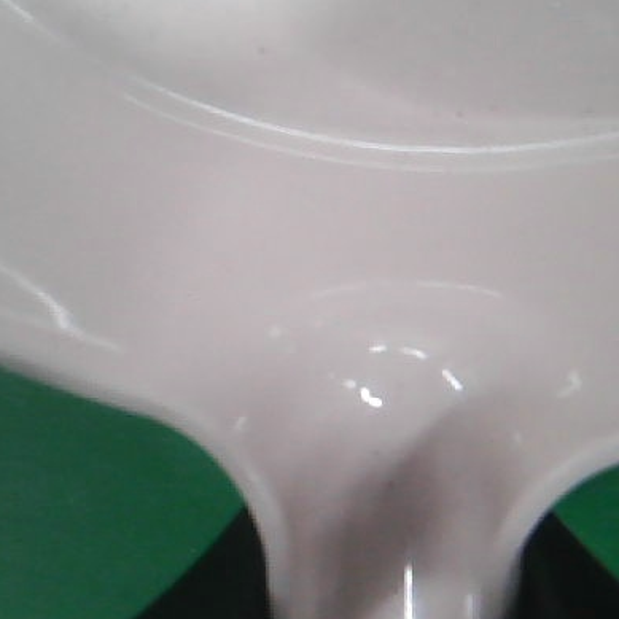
Prompt: Up-down offset from the TCP line to the scoop at (419,223), per the wrist camera? Answer in a sentence.
Response: You need 0.044 metres up.

Prompt: How much more forward travel do the fingers need to be level with the scoop at (419,223)? Tell me briefly.
Response: Estimated 0.013 metres.

